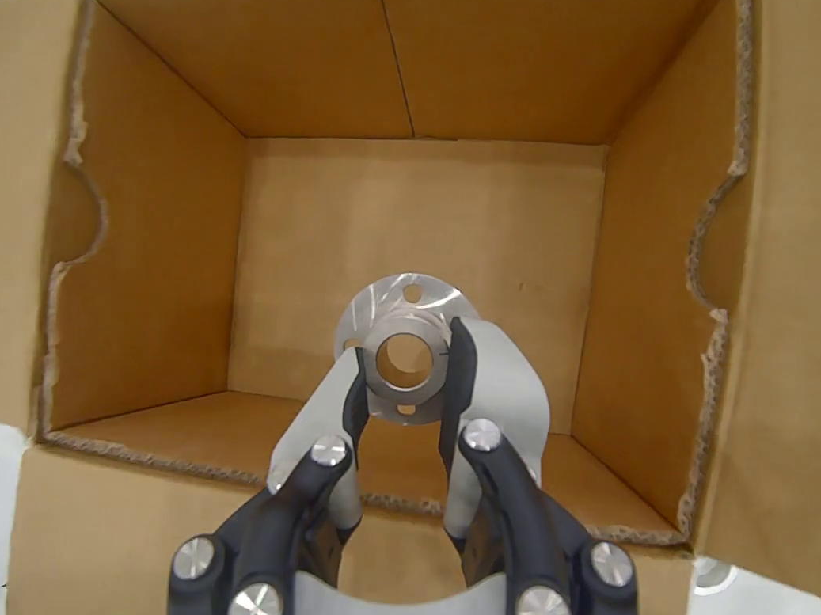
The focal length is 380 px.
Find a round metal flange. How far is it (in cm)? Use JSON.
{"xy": [418, 306], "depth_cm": 13.2}
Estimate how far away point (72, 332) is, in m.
0.193
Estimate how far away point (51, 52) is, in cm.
16.5
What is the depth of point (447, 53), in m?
0.198
